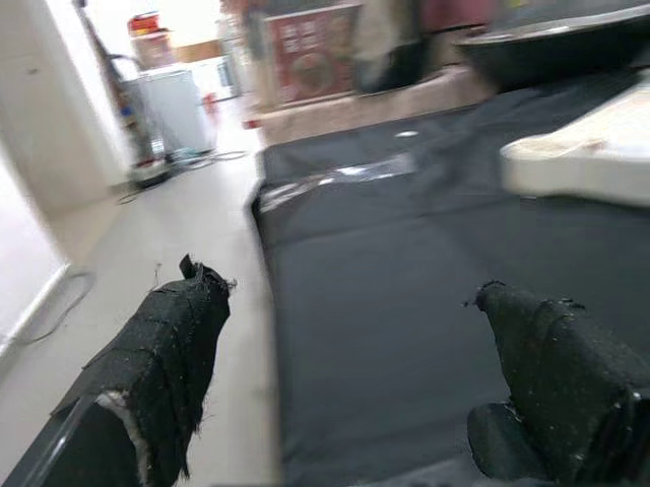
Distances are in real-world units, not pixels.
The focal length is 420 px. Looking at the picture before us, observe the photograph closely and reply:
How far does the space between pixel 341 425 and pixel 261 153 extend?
0.536 meters

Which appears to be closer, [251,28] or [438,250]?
[438,250]

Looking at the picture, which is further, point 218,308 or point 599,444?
point 218,308

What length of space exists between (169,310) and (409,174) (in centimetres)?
40.4

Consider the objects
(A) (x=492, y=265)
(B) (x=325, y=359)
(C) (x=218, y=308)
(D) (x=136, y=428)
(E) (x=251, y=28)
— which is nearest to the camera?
(D) (x=136, y=428)

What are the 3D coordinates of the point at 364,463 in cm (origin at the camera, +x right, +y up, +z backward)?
(1.4, -9.1, -17.4)

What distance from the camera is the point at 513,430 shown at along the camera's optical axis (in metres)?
0.085

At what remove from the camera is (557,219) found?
0.319 m

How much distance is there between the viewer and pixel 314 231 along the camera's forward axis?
14.65 inches

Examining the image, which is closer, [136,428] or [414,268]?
[136,428]

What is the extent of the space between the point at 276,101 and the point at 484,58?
466 millimetres

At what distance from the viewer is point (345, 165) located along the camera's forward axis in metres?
0.514

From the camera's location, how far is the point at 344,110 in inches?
38.54

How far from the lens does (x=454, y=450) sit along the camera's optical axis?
172 mm

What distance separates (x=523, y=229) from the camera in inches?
12.43

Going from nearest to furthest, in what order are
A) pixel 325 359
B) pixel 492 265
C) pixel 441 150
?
pixel 325 359, pixel 492 265, pixel 441 150

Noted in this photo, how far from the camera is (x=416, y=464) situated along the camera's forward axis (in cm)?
17.0

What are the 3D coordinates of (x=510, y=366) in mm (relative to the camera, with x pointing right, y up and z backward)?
(39, -26, -90)

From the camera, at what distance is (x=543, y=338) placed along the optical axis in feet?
0.254

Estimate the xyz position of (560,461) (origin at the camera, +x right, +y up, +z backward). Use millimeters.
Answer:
(40, -37, -72)

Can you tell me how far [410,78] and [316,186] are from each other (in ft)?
2.161

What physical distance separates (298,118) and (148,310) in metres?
0.944

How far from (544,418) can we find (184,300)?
7.2 cm
